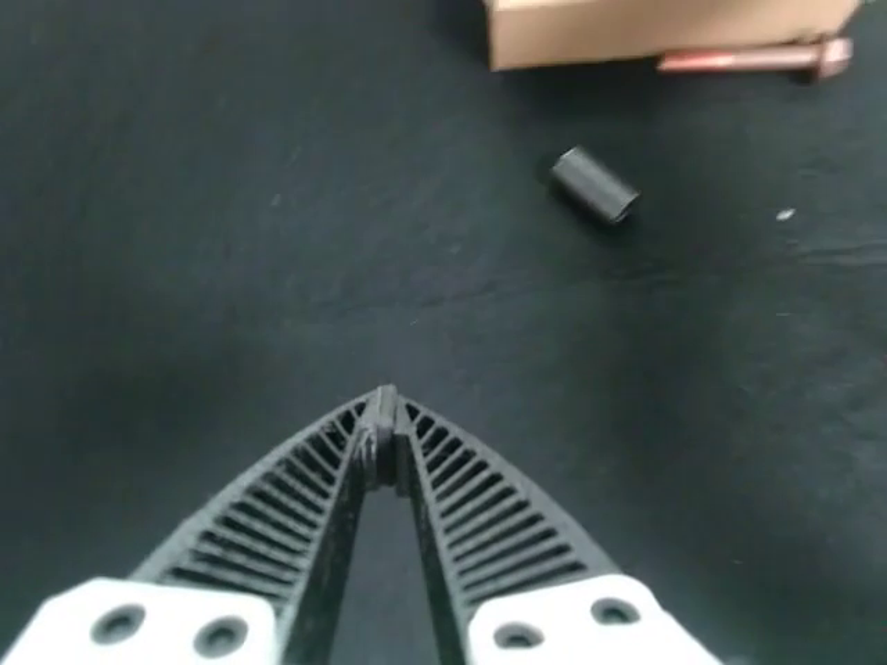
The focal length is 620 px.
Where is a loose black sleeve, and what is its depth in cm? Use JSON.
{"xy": [596, 189], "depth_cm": 25.5}
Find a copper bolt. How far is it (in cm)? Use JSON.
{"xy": [756, 58], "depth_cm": 27.2}
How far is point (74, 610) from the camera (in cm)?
7.2
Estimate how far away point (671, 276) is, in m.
0.257
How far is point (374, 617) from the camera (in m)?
0.230
